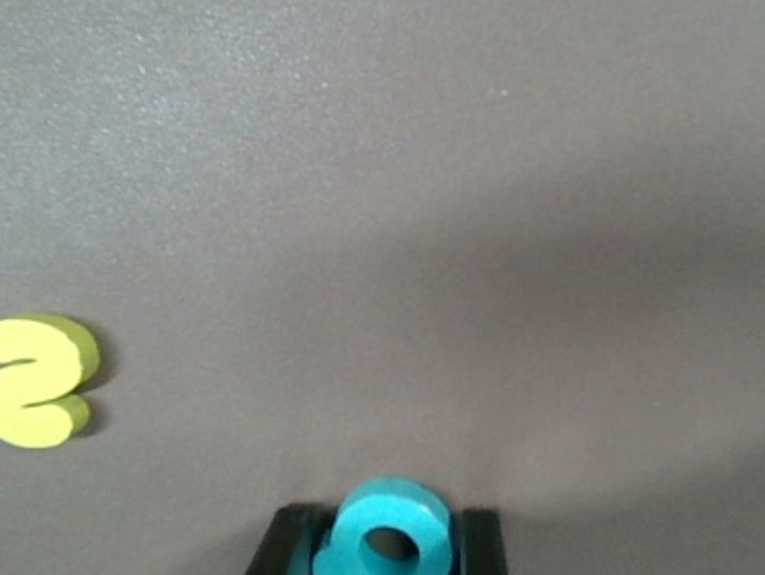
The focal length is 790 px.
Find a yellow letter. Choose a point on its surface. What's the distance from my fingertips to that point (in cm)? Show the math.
Where the fingertips would meet: pixel (388, 559), depth ≈ 16.4 cm
Yellow letter: pixel (29, 406), depth ≈ 14.8 cm
Forward = object depth − fingertip depth = 14.8 − 16.4 = -1.6 cm
Right of the fingertips ≈ -6.6 cm
Down from the fingertips ≈ -3.4 cm
Straight-line distance = √(forward² + right² + down²) = √((-1.6)² + (-6.6)² + (-3.4)²) = 7.6 cm
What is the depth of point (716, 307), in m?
0.149
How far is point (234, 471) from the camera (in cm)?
15.6
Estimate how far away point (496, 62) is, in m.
0.145
